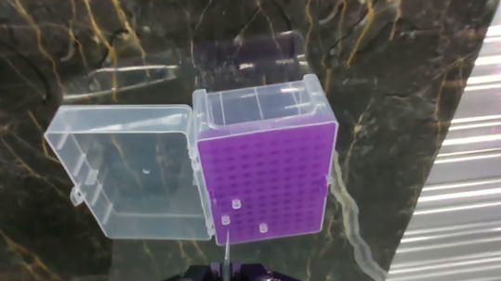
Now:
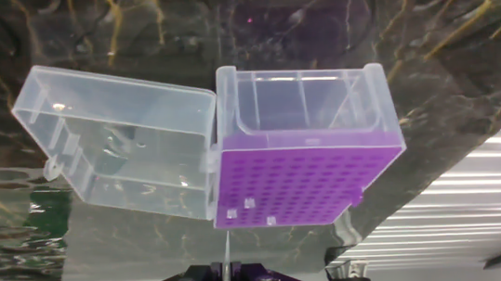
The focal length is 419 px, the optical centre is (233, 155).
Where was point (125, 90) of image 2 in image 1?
[124, 113]
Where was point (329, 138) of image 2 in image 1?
[277, 123]
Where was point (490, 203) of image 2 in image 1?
[491, 221]
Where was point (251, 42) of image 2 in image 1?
[212, 66]
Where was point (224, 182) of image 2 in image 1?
[208, 179]
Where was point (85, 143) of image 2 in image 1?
[103, 178]
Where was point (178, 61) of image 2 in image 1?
[163, 90]
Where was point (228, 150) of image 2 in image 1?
[201, 140]
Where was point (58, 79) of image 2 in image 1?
[77, 112]
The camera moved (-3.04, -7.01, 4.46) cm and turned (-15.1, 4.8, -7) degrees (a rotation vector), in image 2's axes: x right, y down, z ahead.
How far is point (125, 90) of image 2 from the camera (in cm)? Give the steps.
Match in image 1: (124, 113)
Lens distortion: small
Without the rotation = (124, 113) rotated by (15.1, -4.8, 7) degrees = (90, -24)
Disparity in y = -24 - 90 = -114 px
Pixels from centre = -24 - 155 = -179 px
Depth = (focal length * move down - pixels from centre * move ahead) / disparity = (419 * (-7.01) - (-179) * 4.46) / (-114) = (-2937.19 - (-798.34)) / (-114) = -2138.85 / (-114) = 18.8 cm
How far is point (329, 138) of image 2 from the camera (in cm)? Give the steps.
Match in image 1: (277, 123)
Lens distortion: small
Without the rotation = (277, 123) rotated by (15.1, -4.8, 7) degrees = (254, 12)
Disparity in y = 12 - 138 = -126 px
Pixels from centre = 12 - 155 = -143 px
Depth = (focal length * move down - pixels from centre * move ahead) / disparity = (419 * (-7.01) - (-143) * 4.46) / (-126) = (-2937.19 - (-637.78)) / (-126) = -2299.41 / (-126) = 18.2 cm
